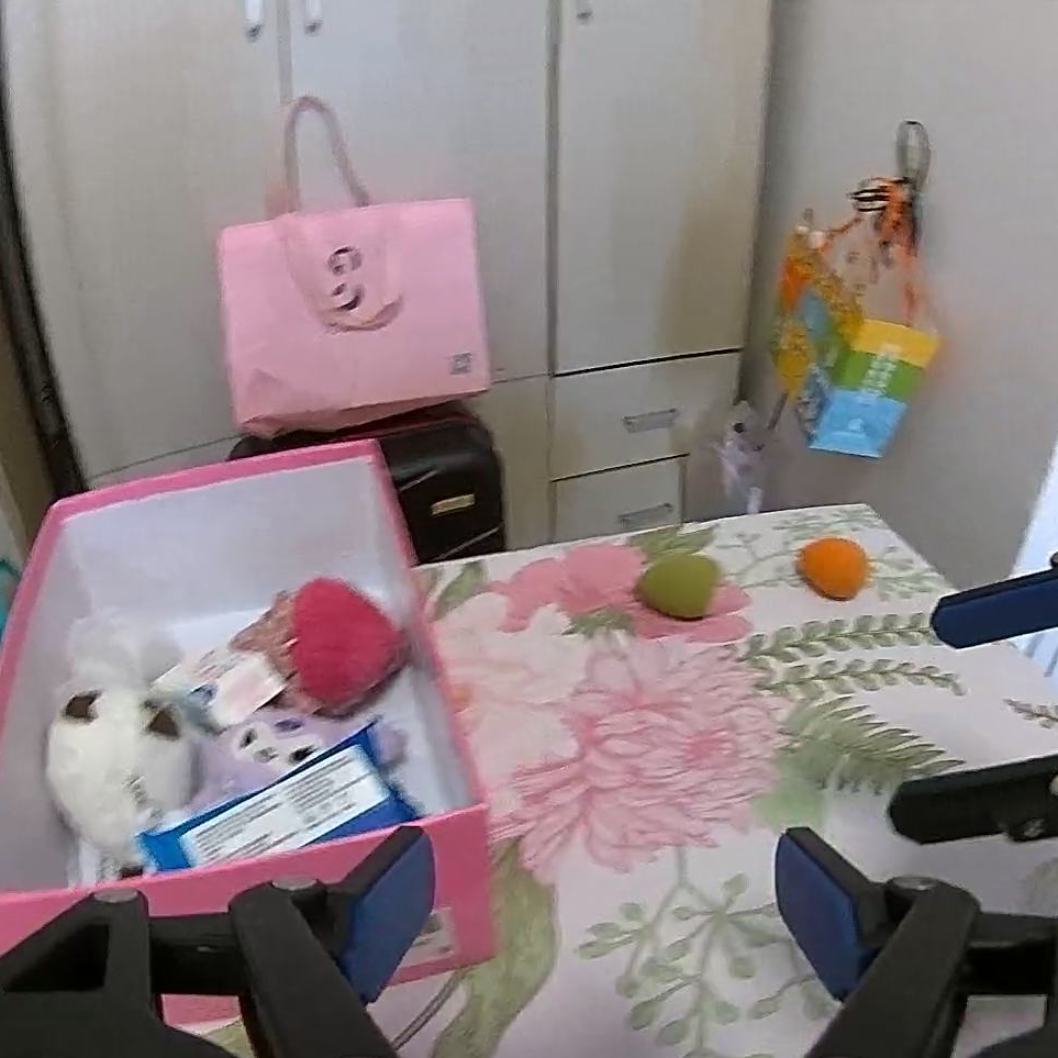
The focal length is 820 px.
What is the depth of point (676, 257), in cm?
113.7
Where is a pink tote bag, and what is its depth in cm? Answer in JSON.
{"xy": [352, 313], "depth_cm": 88.0}
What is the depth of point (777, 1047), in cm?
30.6
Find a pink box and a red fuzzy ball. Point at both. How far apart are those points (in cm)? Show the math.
Pink box: pixel (192, 550), depth ≈ 45.3 cm
Red fuzzy ball: pixel (345, 645), depth ≈ 40.1 cm
Offset in the image plane ≈ 13.1 cm
Depth offset = 45.3 - 40.1 = 5.2 cm
Straight-line distance = √(offset in the image plane² + depth offset²) = √(13.1² + 5.2²) = 14.1 cm
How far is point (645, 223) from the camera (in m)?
1.080
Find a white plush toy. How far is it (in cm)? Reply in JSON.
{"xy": [120, 764], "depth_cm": 31.9}
